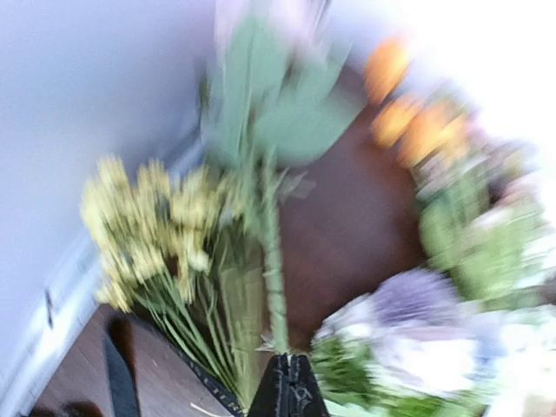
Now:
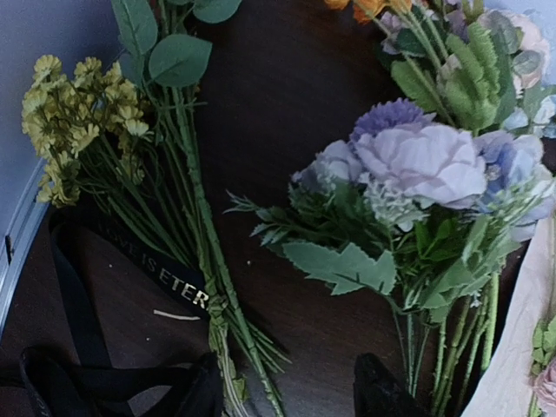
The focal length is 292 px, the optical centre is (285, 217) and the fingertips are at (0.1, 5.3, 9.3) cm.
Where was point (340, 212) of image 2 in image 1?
[353, 366]
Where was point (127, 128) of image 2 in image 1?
[187, 255]
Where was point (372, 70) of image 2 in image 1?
[405, 217]
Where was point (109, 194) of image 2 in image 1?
[164, 314]
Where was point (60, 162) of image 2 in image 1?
[121, 273]
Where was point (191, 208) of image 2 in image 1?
[238, 340]
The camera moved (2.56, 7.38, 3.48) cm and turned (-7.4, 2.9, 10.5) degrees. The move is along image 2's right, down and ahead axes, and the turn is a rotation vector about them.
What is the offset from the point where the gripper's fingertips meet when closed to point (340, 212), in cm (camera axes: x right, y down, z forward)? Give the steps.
Same point in image 1: (353, 366)
Lens distortion: too large to triangulate
Estimated depth ≈ 16.5 cm
Right of the camera = (x − centre x) × depth / focal length = (340 − 285) × 16.5 / 292 = 3.1 cm
Down from the camera = (y − centre y) × depth / focal length = (212 − 217) × 16.5 / 292 = -0.3 cm
From the fingertips = (right, down, depth) − fingertips = (3.1, -0.3, 16.5) − (0.1, 5.3, 9.3) = (3.0, -5.6, 7.2) cm
Between the fingers? no
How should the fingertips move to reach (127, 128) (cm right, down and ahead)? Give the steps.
Same point in image 1: (187, 255)
Lens distortion: too large to triangulate
Estimated depth ≈ 16.4 cm
Right of the camera ≈ -10.2 cm
Down from the camera ≈ -5.8 cm
From the fingertips = (right, down, depth) − fingertips = (-10.2, -5.8, 16.4) − (0.1, 5.3, 9.3) = (-10.3, -11.1, 7.1) cm
Between the fingers? no
